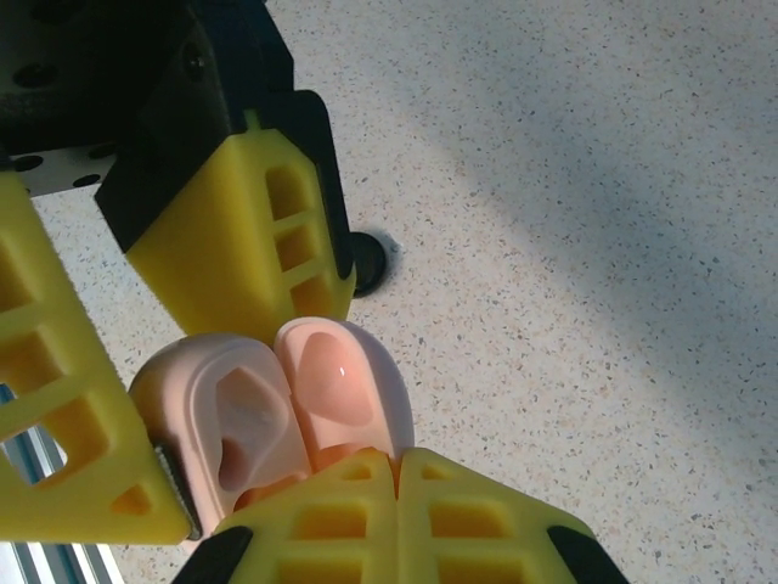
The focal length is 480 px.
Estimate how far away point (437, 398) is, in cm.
31.9
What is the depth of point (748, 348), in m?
0.302
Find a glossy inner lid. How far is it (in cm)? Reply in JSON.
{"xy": [342, 383], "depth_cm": 8.7}
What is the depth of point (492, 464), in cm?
30.3
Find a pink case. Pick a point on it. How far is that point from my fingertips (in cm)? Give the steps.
Where the fingertips would meet: at (397, 473), depth ≈ 9.3 cm
Pink case: at (232, 426), depth ≈ 8.0 cm
Ahead = object depth − fingertip depth = 8.0 − 9.3 = -1.3 cm
Right of the fingertips ≈ -2.8 cm
Down from the fingertips ≈ -1.3 cm
Distance = √(ahead² + right² + down²) = √((-1.3)² + (-2.8)² + (-1.3)²) = 3.3 cm
